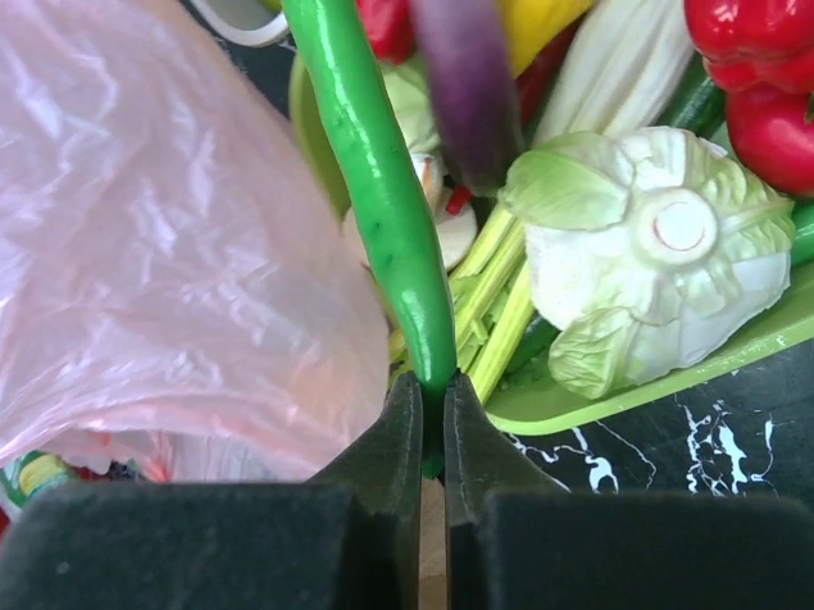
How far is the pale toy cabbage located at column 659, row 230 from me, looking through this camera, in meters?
0.221 m

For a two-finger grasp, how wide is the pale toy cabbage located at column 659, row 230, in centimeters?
12.0 cm

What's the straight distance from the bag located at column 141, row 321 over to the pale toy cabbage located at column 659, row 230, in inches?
7.8 in

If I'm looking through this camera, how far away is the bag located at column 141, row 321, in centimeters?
19.8 cm

